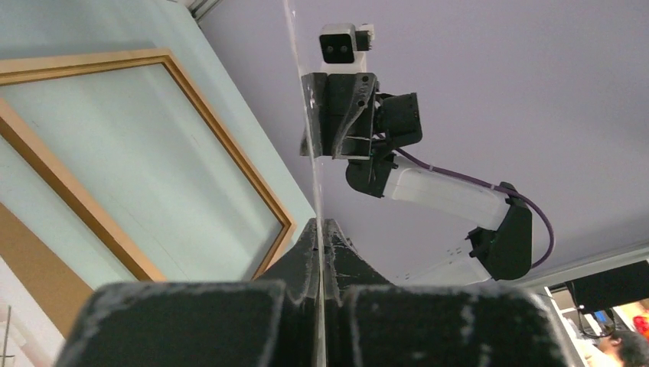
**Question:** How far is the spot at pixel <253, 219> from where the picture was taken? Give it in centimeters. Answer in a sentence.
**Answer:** From where the picture was taken, the spot at pixel <253, 219> is about 64.5 centimeters away.

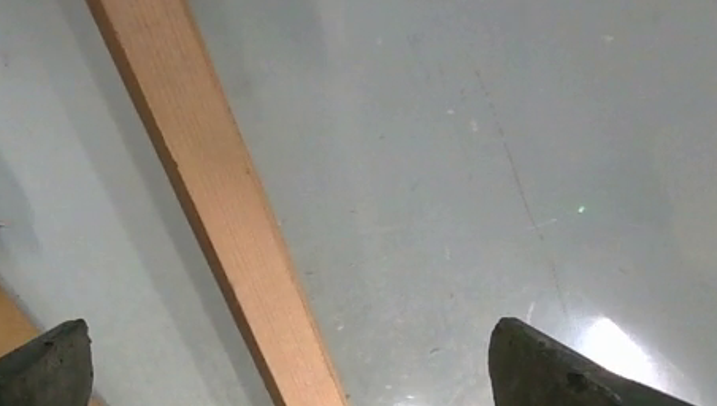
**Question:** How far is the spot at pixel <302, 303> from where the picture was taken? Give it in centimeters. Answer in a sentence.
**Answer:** From where the picture was taken, the spot at pixel <302, 303> is about 18.2 centimeters away.

